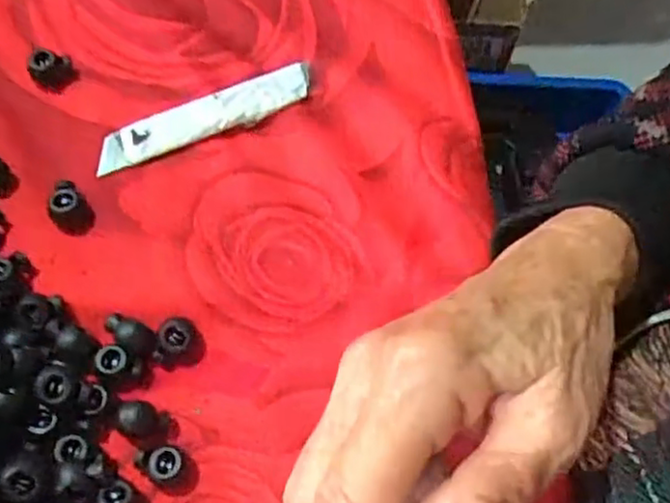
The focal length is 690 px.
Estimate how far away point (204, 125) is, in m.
0.302
